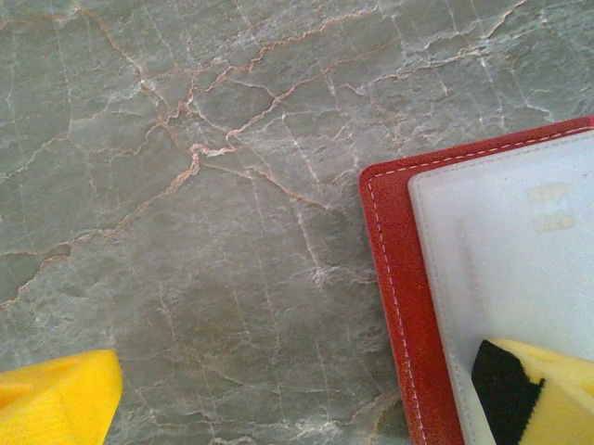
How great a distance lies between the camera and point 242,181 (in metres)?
0.112

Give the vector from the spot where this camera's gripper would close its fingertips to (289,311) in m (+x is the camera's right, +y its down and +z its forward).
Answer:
(-0.002, -0.008, 0.017)

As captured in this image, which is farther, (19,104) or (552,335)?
(19,104)

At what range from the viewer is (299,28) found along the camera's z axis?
110 millimetres

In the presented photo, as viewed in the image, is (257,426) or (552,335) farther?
(257,426)

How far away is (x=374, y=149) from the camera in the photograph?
0.348 ft

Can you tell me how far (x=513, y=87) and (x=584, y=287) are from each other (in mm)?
56

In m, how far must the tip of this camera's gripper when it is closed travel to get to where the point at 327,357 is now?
0.018

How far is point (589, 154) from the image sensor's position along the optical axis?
0.090 meters

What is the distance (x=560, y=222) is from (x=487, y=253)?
0.018 meters

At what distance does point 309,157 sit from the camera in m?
0.109

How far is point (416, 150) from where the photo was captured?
0.342 feet

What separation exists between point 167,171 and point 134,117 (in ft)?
0.070

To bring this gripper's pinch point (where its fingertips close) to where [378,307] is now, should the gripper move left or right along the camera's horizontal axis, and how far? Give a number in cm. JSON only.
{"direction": "right", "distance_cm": 2.4}

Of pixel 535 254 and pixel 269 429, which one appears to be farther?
pixel 269 429

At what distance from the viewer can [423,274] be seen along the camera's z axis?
0.100 metres

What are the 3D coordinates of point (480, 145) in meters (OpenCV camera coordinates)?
(0.051, -0.021, 0.098)

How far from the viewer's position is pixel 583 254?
8.9 cm

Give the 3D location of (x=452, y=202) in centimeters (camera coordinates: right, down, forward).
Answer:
(4.2, -0.5, 9.5)

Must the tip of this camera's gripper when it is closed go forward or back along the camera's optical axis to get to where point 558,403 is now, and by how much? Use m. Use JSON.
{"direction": "back", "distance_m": 0.028}

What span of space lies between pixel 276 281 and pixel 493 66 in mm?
87

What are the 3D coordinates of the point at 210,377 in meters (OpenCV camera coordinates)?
(-0.026, 0.048, 0.114)

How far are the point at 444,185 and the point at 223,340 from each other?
0.079 metres

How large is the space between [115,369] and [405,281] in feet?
0.261

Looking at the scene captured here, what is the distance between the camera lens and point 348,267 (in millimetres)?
107
